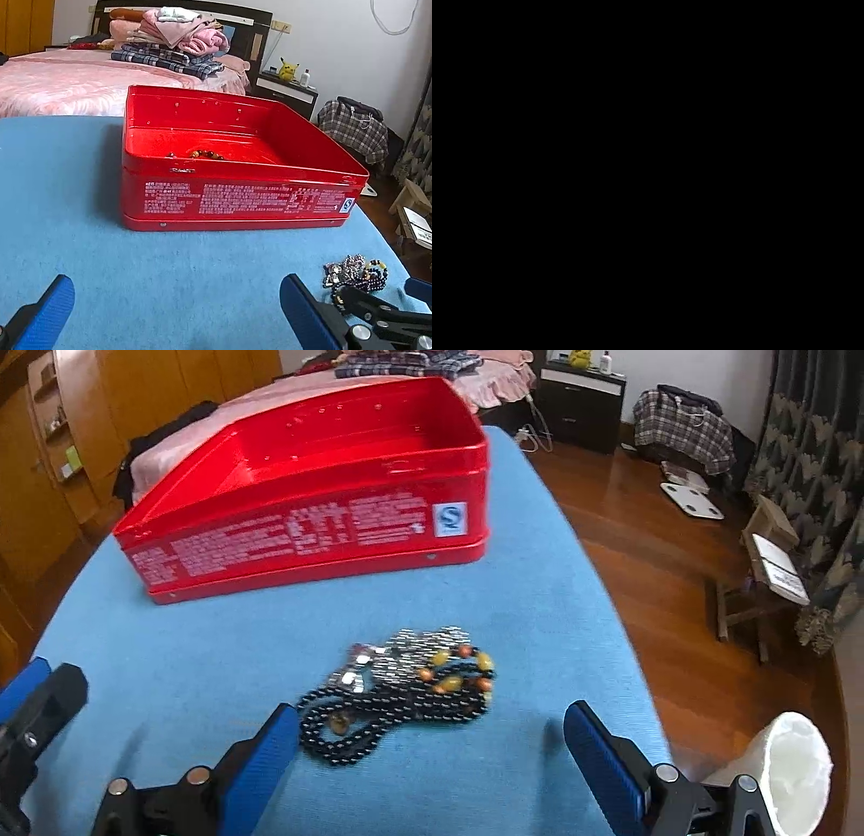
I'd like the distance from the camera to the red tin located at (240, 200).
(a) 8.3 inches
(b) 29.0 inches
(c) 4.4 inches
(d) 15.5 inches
a
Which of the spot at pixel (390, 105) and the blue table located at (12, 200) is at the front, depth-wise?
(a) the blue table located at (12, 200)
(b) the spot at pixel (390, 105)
a
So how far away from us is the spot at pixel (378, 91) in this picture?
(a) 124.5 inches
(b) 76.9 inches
b
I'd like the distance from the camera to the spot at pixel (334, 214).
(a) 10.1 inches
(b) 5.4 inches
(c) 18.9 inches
a
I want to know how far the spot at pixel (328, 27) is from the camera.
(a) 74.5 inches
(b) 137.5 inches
a
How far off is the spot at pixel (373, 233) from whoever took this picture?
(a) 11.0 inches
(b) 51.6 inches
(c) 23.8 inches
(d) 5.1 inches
a
